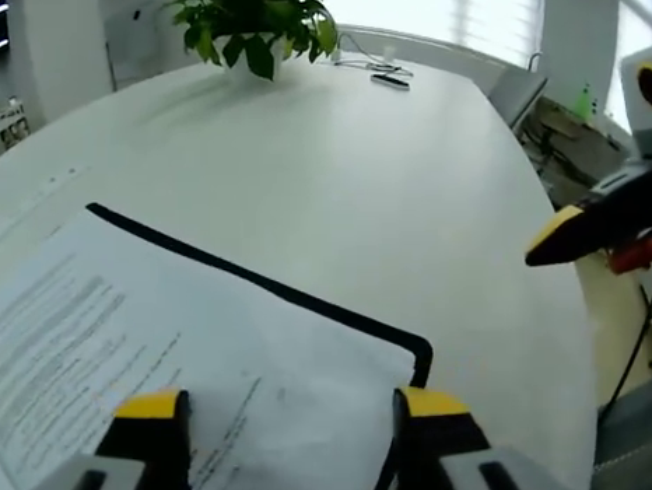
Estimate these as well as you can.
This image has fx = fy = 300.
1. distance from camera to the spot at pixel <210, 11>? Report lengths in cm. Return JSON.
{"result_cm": 43.7}
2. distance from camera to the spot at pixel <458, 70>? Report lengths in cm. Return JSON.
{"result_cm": 165.8}
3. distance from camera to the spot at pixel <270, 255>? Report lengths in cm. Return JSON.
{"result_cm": 19.4}
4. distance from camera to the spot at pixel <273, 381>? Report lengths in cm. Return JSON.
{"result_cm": 11.7}
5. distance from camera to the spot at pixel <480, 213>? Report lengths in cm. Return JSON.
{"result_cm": 25.7}
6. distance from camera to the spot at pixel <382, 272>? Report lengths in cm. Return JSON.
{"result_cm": 19.1}
